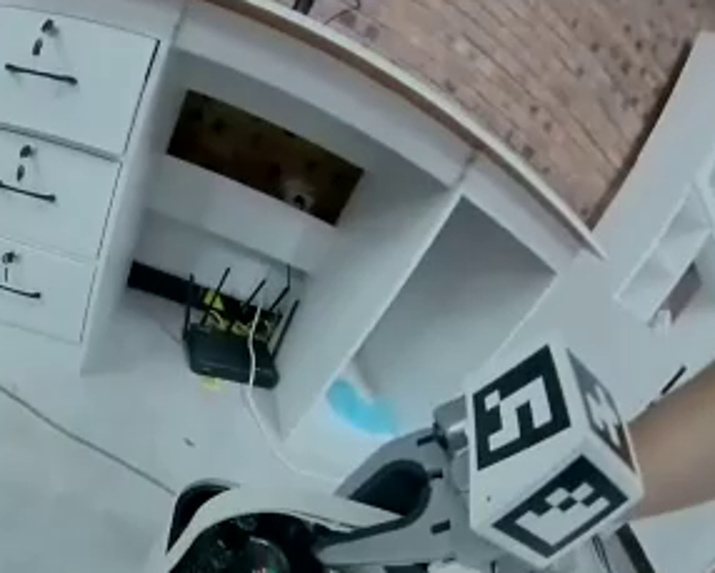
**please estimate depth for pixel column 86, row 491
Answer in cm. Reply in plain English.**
Close to 42.6 centimetres.

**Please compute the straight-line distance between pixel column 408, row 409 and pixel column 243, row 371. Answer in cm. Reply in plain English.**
Around 45.9 centimetres.

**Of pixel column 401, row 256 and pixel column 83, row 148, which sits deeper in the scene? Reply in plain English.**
pixel column 401, row 256

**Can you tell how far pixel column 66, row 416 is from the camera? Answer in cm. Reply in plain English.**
Roughly 51.9 centimetres.

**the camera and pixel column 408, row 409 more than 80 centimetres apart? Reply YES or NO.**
YES

